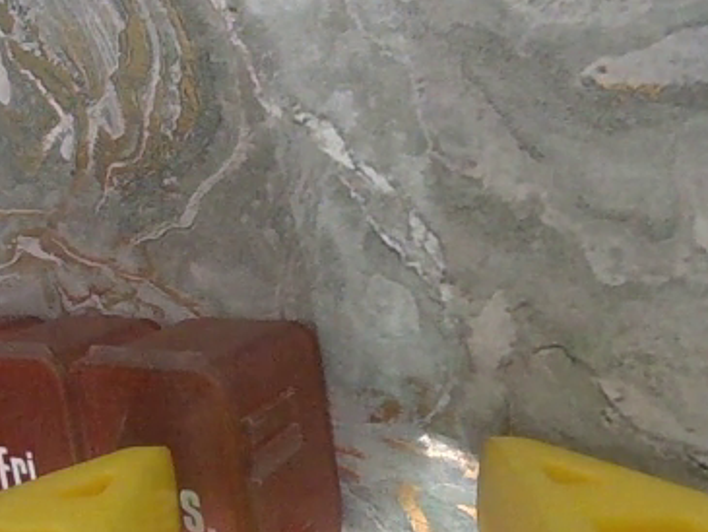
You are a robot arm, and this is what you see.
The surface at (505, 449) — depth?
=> Roughly 0.089 m
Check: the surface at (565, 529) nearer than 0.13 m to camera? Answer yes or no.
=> Yes
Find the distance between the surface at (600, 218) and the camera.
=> Roughly 0.086 m
